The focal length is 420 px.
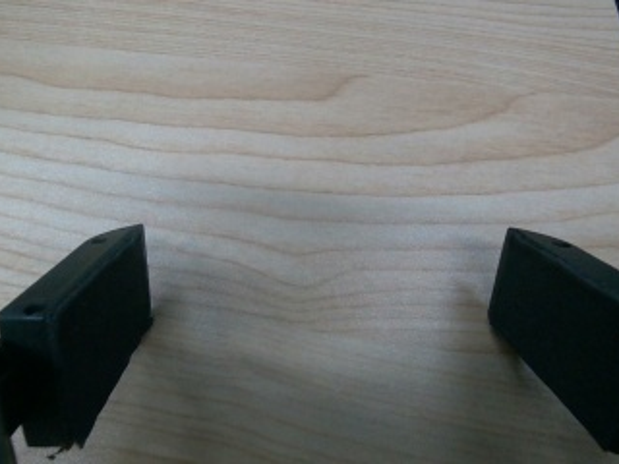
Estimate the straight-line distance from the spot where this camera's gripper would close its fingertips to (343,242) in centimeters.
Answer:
0.9

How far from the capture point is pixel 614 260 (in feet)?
0.371

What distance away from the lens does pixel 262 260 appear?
0.107m

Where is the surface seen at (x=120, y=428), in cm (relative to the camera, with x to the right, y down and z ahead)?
(-4.1, 4.2, 8.7)

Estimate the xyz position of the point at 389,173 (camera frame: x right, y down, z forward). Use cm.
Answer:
(2.3, -1.7, 12.2)

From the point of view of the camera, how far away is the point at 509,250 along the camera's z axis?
86 mm

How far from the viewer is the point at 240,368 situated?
3.72 inches

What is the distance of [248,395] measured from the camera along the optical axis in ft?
0.302

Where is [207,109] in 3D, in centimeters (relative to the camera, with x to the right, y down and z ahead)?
(-3.2, -3.9, 13.0)

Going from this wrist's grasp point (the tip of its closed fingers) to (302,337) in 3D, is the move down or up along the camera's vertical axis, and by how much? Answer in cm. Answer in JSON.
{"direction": "down", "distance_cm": 1.8}

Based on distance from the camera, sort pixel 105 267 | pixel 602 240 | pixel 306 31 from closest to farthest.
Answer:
pixel 105 267
pixel 602 240
pixel 306 31

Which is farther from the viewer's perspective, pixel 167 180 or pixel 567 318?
pixel 167 180

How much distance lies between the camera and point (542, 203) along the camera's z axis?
0.120m

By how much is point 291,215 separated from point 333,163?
0.021 m

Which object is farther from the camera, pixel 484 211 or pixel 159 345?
pixel 484 211

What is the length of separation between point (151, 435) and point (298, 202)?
67 millimetres

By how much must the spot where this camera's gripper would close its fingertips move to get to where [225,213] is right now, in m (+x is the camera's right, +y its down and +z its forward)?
(-0.023, -0.011, 0.000)

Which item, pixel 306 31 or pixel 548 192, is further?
pixel 306 31

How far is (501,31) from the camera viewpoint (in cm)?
15.3

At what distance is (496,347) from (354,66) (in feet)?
0.313

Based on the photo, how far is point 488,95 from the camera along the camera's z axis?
0.138m

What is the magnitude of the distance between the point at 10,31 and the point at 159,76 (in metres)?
0.061

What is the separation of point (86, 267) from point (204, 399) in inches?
1.62

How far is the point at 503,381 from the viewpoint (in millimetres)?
97

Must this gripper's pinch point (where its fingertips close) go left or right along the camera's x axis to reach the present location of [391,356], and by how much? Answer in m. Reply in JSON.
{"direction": "right", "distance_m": 0.018}

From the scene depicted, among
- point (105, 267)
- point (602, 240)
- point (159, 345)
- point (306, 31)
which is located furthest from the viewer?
point (306, 31)
